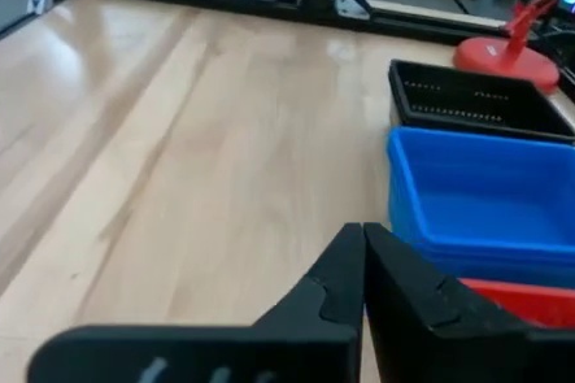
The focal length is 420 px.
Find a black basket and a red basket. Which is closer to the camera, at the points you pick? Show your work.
Black basket: at (445, 99), depth ≈ 44.0 cm
Red basket: at (549, 307), depth ≈ 21.4 cm
Depths: 21.4 < 44.0
Answer: red basket
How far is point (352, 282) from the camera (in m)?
0.07
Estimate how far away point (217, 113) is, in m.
0.42
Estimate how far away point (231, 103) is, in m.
0.44
